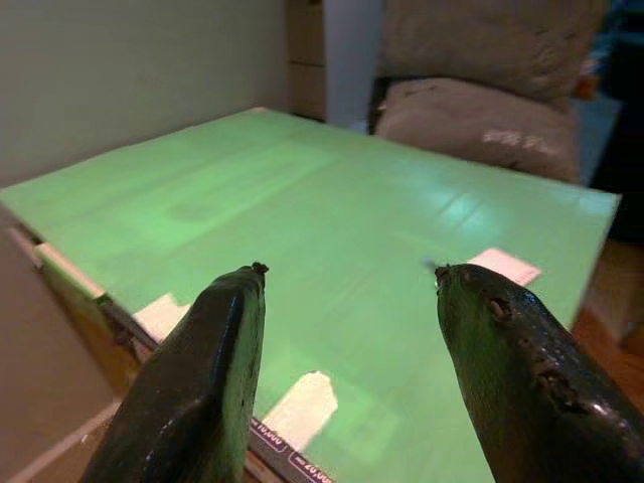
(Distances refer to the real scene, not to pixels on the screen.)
Measured point to point, the point at 440,76 and the point at 97,430 are 1008 millimetres apart.
Measured point to point, the point at 287,95 and the point at 506,18 are 470 millimetres apart.
Measured point to point, the point at 522,135 and the point at 73,236 are 791 millimetres apart.
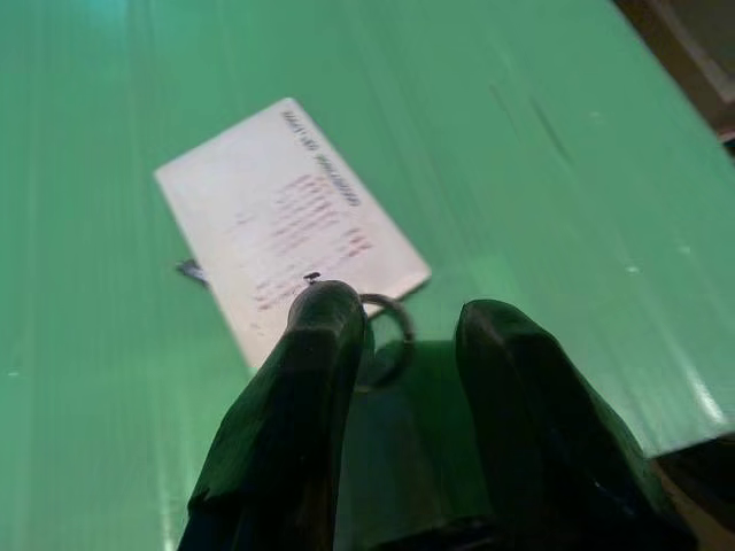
Measured point to point, the point at 52,325 and the point at 632,32 are 214 millimetres apart.
Measured point to point, the point at 31,534 and the point at 691,229 are 198 millimetres apart.
Measured point to point, the point at 64,142 and the point at 441,466 are 175 millimetres apart.
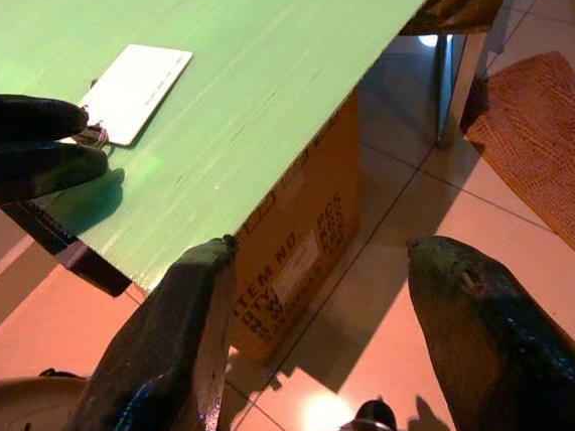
Measured point to point, the point at 512,284 and the point at 77,243 are 210 millimetres apart.
Measured point to point, the point at 159,304 and the point at 246,378 are 713 millimetres apart.
Measured point to point, the point at 148,192 and the point at 458,384 are 181 millimetres apart.
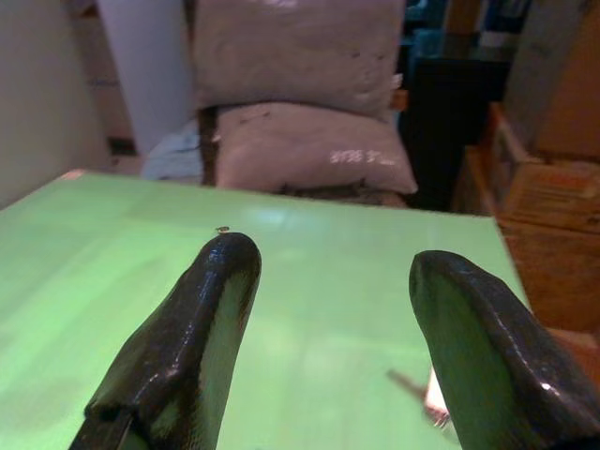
Measured point to point, the point at 323,379 and the point at 483,192 are 824 millimetres apart.
Measured point to point, the point at 355,116 and the point at 537,354 are 820 millimetres apart.
Measured point to point, the point at 376,242 and the point at 294,112 are 462 millimetres apart.
